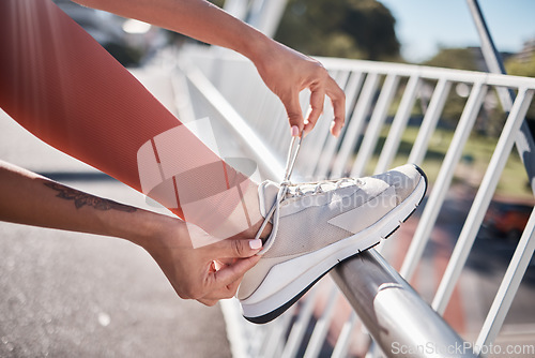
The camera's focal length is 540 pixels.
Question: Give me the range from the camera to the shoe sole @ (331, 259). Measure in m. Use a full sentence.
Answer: Along the camera's viewing axis, the shoe sole @ (331, 259) is 0.616 m out.

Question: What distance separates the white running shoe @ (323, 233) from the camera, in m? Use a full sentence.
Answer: The white running shoe @ (323, 233) has a depth from the camera of 0.636 m.

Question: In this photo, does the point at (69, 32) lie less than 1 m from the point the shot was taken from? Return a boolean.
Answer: True

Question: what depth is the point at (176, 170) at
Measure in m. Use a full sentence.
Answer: In camera coordinates, the point at (176, 170) has a depth of 0.621 m.

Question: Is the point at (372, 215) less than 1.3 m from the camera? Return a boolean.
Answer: True

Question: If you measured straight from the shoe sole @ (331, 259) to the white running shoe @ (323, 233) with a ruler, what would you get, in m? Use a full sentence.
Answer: A straight line from the shoe sole @ (331, 259) to the white running shoe @ (323, 233) would be 0.036 m long.

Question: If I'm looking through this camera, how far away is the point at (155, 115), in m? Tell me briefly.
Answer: The point at (155, 115) sits 0.617 m from the camera.

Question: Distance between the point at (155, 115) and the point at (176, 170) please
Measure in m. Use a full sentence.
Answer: Measured point to point, the point at (155, 115) and the point at (176, 170) are 0.068 m apart.

